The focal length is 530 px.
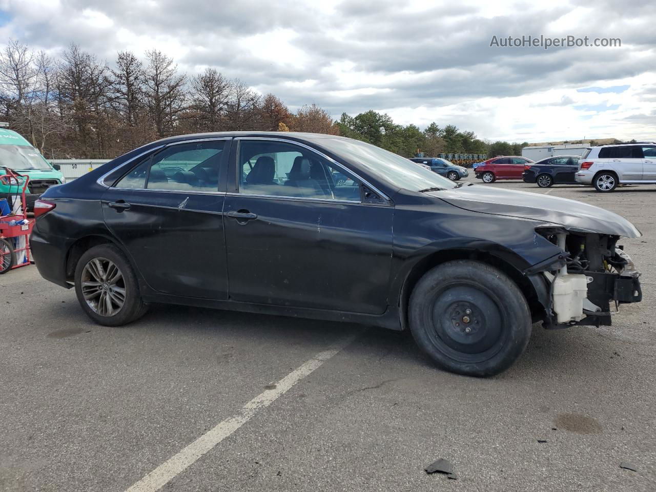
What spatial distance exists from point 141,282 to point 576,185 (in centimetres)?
2715

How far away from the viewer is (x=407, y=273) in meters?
3.64

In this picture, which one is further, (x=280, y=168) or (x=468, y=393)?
(x=280, y=168)

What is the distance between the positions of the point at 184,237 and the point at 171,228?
0.44ft

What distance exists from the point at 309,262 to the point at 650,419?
2.30m

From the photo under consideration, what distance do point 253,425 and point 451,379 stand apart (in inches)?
54.1

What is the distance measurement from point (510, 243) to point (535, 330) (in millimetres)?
1398

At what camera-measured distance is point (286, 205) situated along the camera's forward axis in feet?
13.0

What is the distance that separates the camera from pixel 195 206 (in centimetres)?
426

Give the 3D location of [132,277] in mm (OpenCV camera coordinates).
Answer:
(-1700, 274, 4602)

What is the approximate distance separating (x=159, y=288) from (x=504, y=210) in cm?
285

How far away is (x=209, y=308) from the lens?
5.22 meters

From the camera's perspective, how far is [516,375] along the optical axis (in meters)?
3.58

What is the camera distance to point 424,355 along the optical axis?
3.90m

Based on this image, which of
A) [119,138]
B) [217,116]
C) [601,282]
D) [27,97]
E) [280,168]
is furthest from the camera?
[217,116]

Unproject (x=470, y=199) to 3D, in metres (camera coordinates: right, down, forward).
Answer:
(1.02, -0.34, 3.78)

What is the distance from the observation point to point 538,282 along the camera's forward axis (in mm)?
3365

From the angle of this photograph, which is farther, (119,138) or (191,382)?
(119,138)

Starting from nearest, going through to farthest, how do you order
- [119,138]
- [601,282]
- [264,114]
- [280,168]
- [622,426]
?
[622,426], [601,282], [280,168], [119,138], [264,114]

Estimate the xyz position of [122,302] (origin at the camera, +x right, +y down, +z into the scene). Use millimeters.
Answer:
(-1814, 496, 4676)

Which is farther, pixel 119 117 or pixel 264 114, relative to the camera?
pixel 264 114

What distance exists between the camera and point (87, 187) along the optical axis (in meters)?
4.78

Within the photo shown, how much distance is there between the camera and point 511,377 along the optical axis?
11.7 feet
